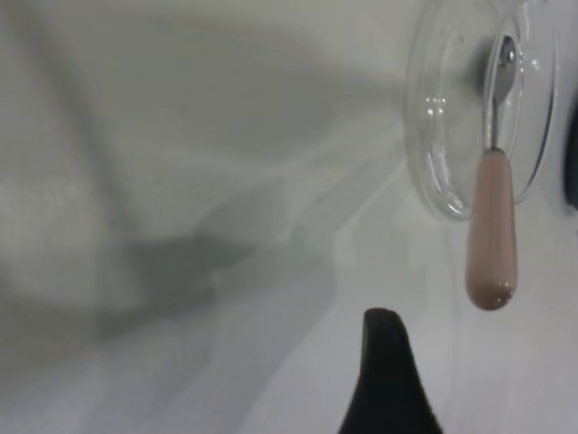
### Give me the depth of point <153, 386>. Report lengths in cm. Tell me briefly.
That's 12.8 cm.

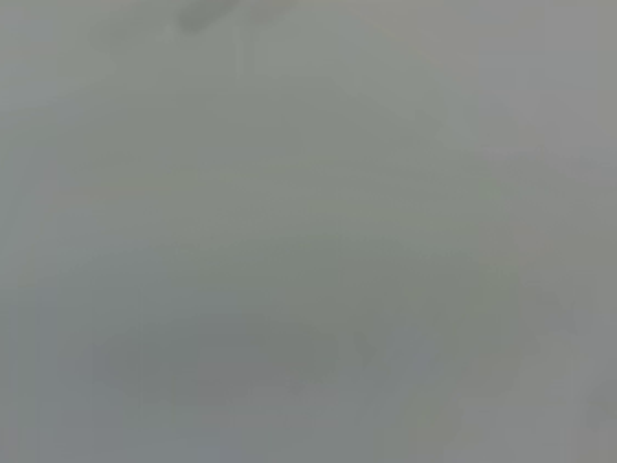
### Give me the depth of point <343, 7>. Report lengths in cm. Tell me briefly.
That's 57.0 cm.

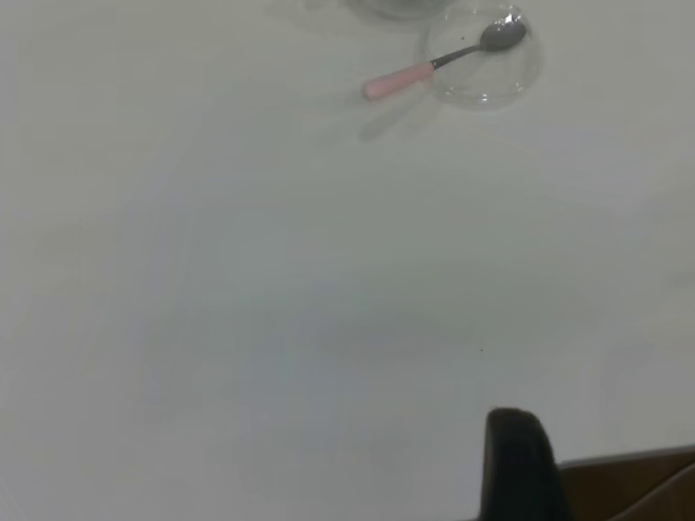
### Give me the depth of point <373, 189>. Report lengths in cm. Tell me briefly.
That's 54.7 cm.

